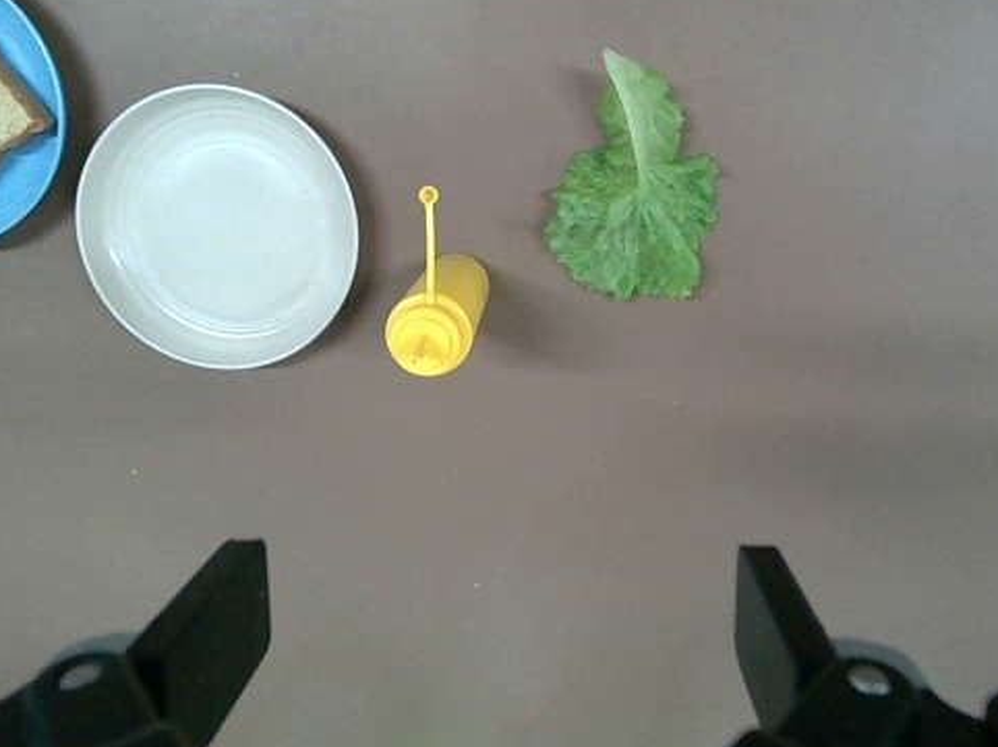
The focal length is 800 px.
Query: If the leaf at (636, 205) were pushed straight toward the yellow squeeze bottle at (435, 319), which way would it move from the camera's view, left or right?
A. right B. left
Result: B
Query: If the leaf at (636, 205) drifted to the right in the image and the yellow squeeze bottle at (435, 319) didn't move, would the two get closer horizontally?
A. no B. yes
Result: A
